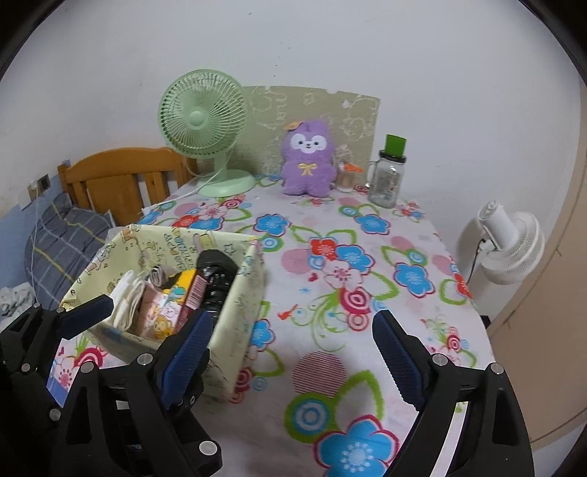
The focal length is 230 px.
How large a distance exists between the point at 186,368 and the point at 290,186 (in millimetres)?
527

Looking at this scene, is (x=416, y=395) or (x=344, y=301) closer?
(x=416, y=395)

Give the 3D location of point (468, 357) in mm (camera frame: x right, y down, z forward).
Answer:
(248, 149, 218)

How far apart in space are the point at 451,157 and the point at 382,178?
1.042 feet

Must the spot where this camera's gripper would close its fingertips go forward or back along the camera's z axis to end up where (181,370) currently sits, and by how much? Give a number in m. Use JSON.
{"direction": "back", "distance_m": 0.056}

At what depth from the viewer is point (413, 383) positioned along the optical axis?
6.4 cm

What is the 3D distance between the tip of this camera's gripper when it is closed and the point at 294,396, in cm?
13.3

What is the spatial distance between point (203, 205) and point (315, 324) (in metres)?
0.400

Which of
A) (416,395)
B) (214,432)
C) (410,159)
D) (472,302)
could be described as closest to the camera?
(416,395)

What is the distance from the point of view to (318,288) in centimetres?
32.3

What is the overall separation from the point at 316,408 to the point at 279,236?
0.303m

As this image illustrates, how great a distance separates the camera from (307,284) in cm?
32.8

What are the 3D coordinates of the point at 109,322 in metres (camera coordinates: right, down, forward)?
(-0.174, 0.068, 0.156)

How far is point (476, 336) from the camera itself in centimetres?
24.4

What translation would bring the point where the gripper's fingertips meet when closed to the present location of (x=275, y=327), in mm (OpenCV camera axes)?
(-21, 57, 137)

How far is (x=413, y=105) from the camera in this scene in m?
0.486

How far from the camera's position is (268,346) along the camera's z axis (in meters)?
0.245

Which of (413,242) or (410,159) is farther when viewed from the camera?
(410,159)

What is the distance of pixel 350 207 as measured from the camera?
21.08 inches

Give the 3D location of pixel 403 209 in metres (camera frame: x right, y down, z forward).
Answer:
(0.306, -0.114, 0.557)

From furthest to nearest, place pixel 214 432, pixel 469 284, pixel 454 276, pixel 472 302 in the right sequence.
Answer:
1. pixel 469 284
2. pixel 454 276
3. pixel 472 302
4. pixel 214 432

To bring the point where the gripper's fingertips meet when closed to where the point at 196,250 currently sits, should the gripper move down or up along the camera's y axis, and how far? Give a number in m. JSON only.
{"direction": "up", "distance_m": 0.038}

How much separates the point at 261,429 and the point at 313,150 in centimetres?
56.7

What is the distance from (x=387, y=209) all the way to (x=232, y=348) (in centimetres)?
51.6

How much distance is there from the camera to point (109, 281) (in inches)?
8.52

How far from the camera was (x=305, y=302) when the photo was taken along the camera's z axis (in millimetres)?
300

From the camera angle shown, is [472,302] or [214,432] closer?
[214,432]
